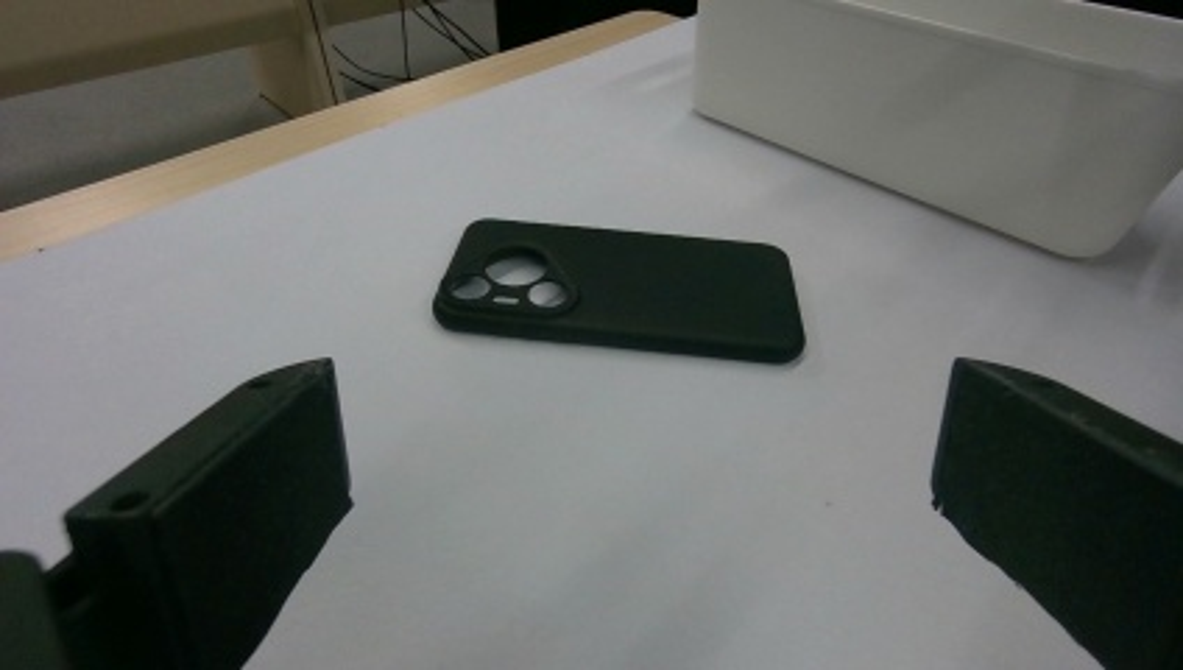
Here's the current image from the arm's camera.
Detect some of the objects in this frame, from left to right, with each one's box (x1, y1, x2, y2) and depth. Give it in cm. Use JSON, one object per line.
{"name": "black phone case", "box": [432, 221, 804, 363], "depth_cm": 28.5}
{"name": "white plastic bin", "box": [695, 0, 1183, 257], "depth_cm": 29.1}

